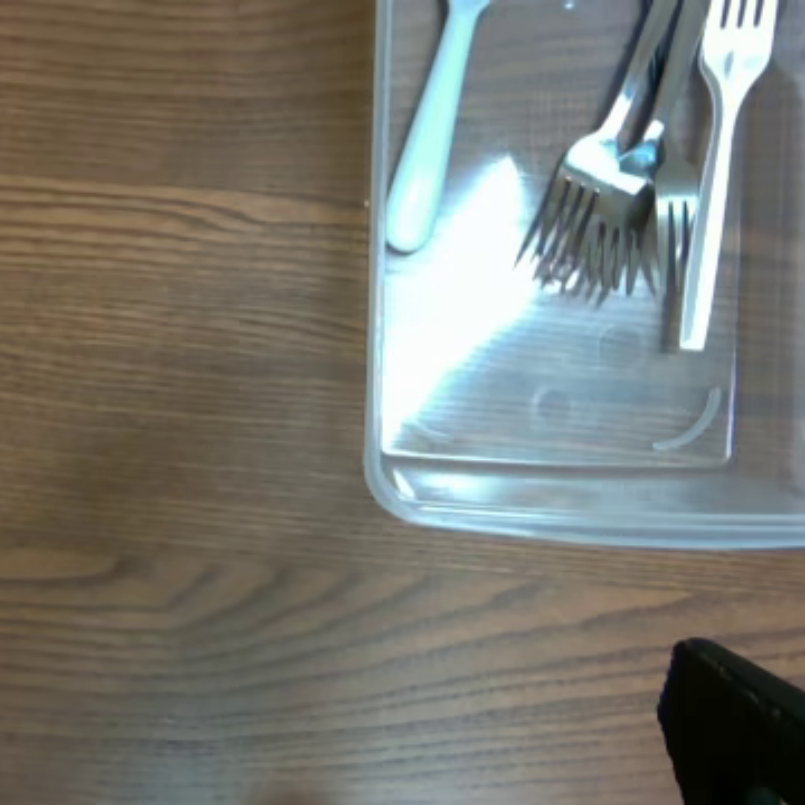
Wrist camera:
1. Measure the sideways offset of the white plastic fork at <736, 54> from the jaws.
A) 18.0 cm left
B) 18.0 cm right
B
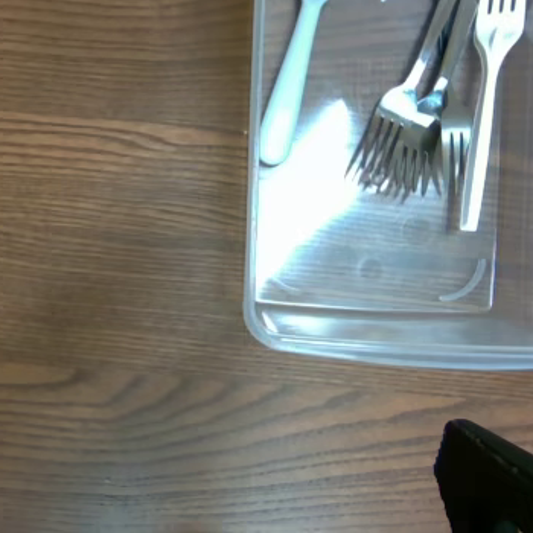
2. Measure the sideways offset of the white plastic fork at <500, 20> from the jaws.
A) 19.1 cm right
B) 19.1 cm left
A
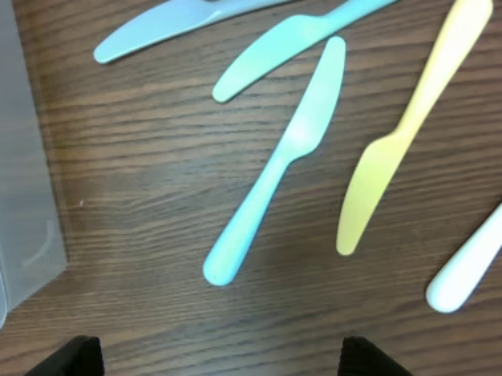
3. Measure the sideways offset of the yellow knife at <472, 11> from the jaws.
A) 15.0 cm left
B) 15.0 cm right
B
